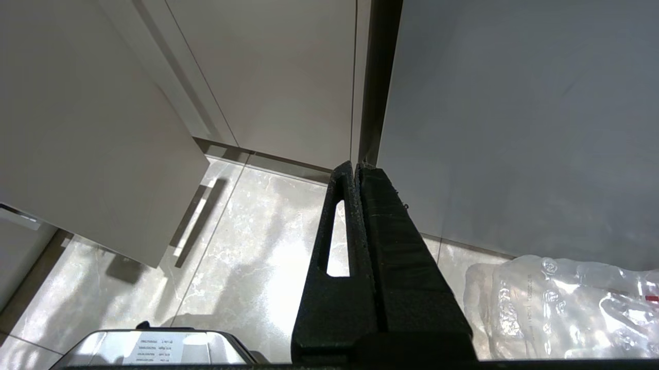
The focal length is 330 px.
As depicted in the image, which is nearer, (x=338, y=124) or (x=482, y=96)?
(x=482, y=96)

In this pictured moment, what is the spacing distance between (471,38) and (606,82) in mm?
152

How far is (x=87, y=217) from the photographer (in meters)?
0.565

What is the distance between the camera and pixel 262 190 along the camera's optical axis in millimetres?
963

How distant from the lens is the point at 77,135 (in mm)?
512

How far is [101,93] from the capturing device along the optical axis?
53.2cm

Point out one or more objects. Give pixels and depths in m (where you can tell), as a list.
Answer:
- clear plastic bag [566, 303]
- floor [247, 247]: 0.899 m

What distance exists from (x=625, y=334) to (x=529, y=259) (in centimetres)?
23.0

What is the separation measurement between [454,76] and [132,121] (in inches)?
21.98

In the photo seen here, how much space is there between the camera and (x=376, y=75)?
22.67 inches

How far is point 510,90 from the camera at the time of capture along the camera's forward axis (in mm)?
394

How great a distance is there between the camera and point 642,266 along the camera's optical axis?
66.8cm

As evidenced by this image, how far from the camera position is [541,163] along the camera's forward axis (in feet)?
1.622

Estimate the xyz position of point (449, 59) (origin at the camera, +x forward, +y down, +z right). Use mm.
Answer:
(384, -146, 139)

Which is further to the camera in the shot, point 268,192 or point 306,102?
point 268,192

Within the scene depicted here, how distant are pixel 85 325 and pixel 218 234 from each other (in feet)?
1.278

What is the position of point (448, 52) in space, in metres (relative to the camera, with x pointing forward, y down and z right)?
(0.374, -0.151, 0.134)

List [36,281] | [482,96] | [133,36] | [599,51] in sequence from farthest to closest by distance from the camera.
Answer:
[36,281] > [133,36] > [482,96] > [599,51]
